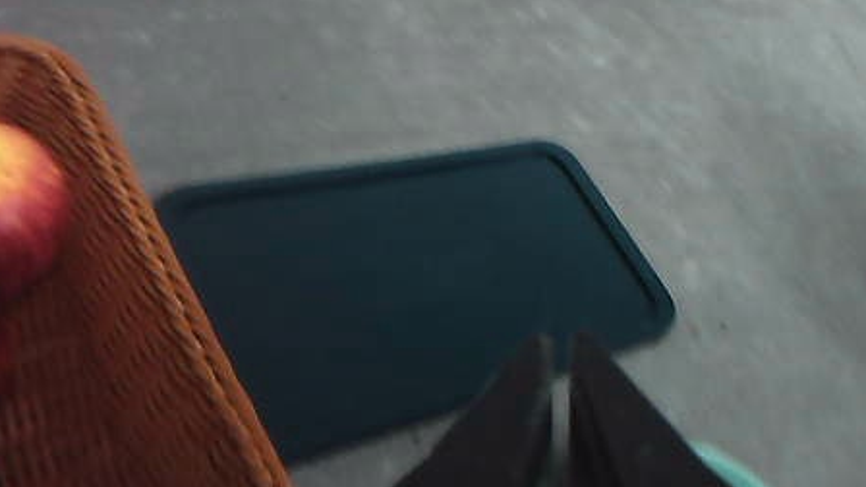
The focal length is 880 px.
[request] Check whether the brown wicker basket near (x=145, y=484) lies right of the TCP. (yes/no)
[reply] no
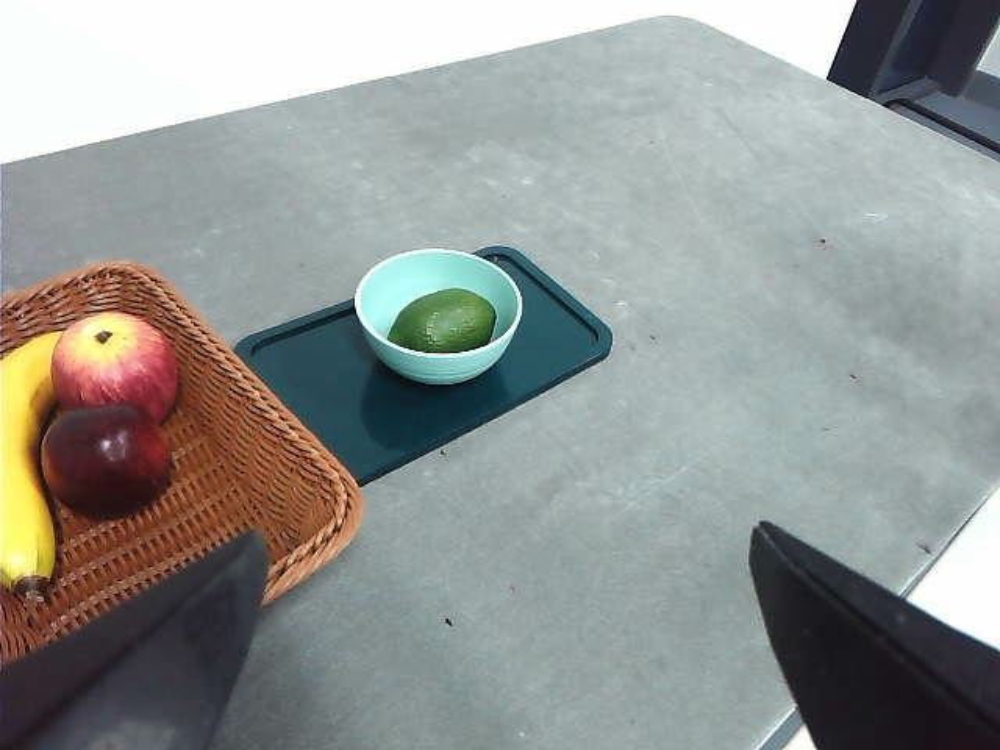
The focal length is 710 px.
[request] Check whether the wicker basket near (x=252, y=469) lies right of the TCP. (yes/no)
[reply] no
